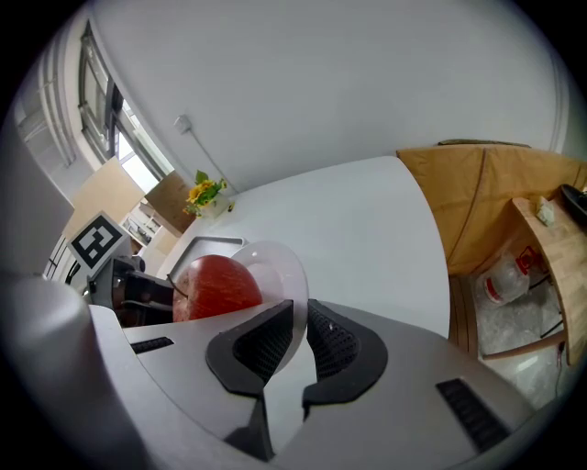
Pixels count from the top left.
Camera-to-point 271,139 range? Roughly is fine.
Answer:
roughly 52 cm
What's the camera depth reading for point 315,289? Roughly is fine.
Answer:
roughly 18 cm
How far back from the lens is point 245,171? Roughly is fine.
Answer:
roughly 68 cm
point 295,182 further than 20 cm from cam
Return a boolean.
Answer:
true
